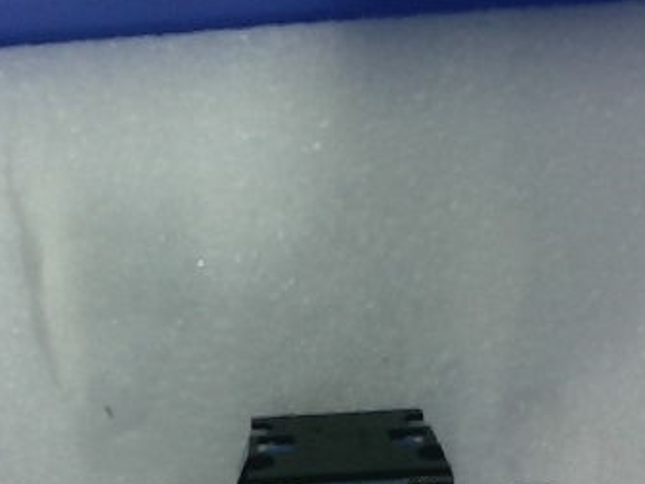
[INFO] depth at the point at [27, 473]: 17 cm.
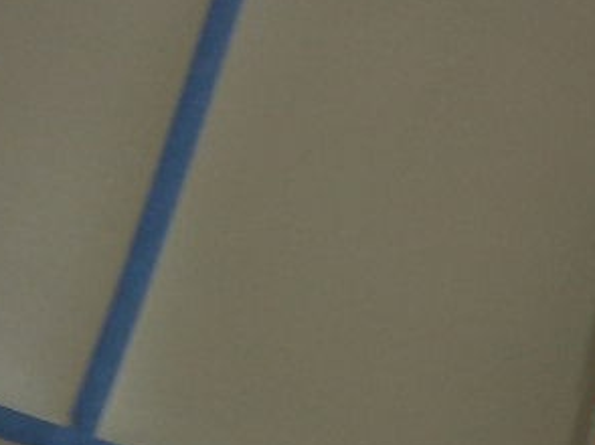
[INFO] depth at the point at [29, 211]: 32 cm.
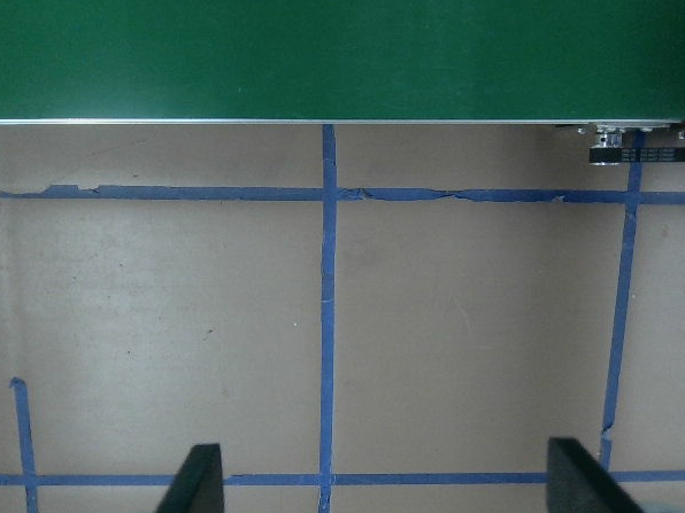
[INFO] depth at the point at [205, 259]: 41 cm.
